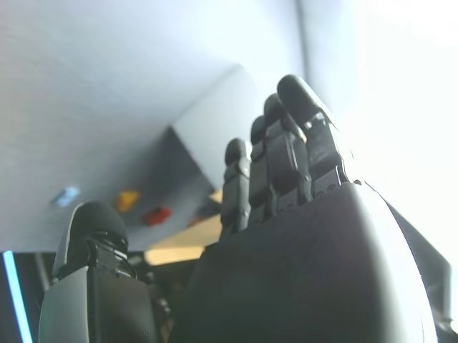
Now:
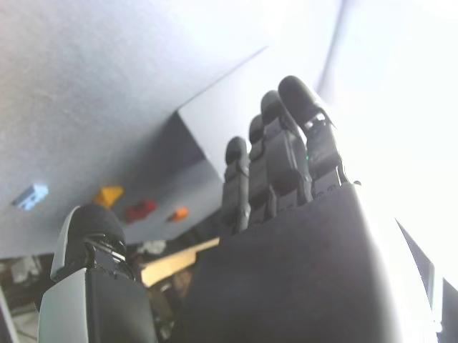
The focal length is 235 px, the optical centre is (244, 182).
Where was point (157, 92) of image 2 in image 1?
[151, 110]
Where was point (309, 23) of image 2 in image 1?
[273, 42]
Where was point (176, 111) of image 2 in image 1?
[170, 124]
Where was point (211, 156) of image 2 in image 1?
[195, 156]
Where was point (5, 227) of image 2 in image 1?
[47, 224]
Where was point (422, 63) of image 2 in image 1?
[376, 61]
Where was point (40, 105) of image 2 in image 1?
[66, 124]
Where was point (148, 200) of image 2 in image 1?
[163, 206]
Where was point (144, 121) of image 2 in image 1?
[146, 134]
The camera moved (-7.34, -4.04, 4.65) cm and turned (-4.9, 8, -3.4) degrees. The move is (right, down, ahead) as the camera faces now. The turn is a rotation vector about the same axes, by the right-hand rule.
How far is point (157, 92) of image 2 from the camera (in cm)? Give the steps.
In image 1: (151, 110)
Lens distortion: small
With the camera's turn undone = (151, 110) rotated by (4.9, -8, 3.4) degrees = (112, 74)
Parallax in x = 112 - 157 = -45 px
Pixels from centre = 112 - 244 = -132 px
Depth = (focal length * move right - pixels from centre * move ahead) / parallax = (235 * (-7.34) - (-132) * 4.65) / (-45) = (-1724.9 - (-613.8)) / (-45) = -1111.1 / (-45) = 24.7 cm
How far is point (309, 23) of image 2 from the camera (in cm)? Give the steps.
In image 1: (273, 42)
Lens distortion: small
With the camera's turn undone = (273, 42) rotated by (4.9, -8, 3.4) degrees = (250, 16)
Parallax in x = 250 - 309 = -59 px
Pixels from centre = 250 - 244 = 6 px
Depth = (focal length * move right - pixels from centre * move ahead) / parallax = (235 * (-7.34) - 6 * 4.65) / (-59) = (-1724.9 - 27.9) / (-59) = -1752.8 / (-59) = 29.7 cm
